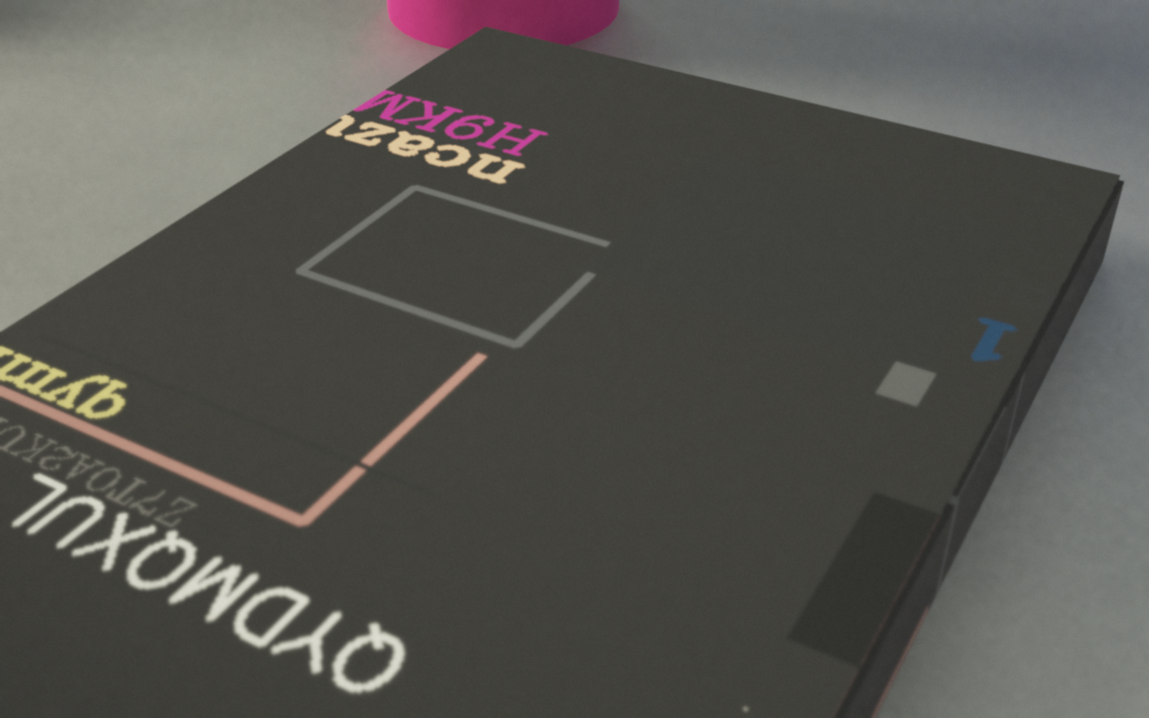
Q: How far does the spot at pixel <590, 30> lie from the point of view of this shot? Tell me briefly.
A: Approximately 0.355 m.
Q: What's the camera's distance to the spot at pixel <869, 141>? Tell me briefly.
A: Roughly 0.268 m from the viewpoint.
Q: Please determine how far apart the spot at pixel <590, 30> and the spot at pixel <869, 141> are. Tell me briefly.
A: 0.110 m
